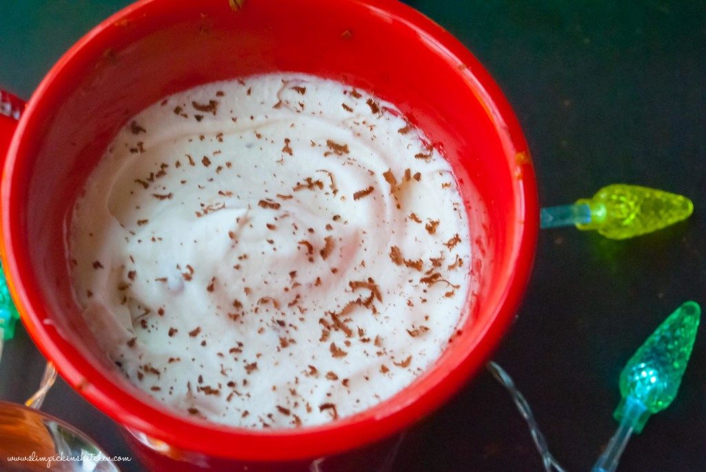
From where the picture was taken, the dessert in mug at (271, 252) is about 20 cm away.
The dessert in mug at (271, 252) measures 8 cm across.
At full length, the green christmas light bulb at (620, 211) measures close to 4 cm.
